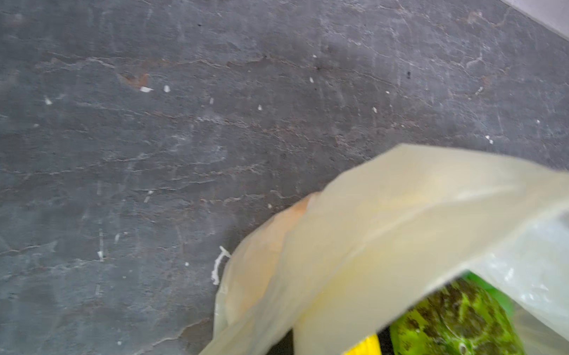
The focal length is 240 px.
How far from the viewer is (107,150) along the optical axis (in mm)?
177

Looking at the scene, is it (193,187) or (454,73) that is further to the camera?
(454,73)

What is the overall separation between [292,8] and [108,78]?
0.17m

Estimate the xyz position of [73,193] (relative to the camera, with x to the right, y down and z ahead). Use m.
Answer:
(-0.141, 0.009, 0.170)

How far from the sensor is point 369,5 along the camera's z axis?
24.9cm

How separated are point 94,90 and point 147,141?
0.05m

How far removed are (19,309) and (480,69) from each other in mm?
482

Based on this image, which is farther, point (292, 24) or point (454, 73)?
point (454, 73)

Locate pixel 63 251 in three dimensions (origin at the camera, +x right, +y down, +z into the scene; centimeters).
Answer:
(-14.1, 4.4, 16.6)

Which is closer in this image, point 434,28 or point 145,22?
point 145,22

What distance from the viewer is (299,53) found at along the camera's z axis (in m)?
0.22

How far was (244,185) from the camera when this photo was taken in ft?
0.65

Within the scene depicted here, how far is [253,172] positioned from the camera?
0.656 ft

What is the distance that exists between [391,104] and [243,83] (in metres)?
0.15

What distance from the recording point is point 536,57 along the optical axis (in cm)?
32.1

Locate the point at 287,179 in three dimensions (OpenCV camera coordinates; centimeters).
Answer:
(0.4, 0.1, 20.7)

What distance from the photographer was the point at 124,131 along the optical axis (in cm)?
18.0

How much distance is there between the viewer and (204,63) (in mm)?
199

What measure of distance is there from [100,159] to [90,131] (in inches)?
0.76

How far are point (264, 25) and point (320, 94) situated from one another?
79mm

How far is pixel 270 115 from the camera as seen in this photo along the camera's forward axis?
20.8 centimetres

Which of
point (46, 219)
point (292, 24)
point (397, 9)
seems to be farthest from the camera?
point (397, 9)

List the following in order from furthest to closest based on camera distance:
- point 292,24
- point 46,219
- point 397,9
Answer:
point 397,9, point 292,24, point 46,219
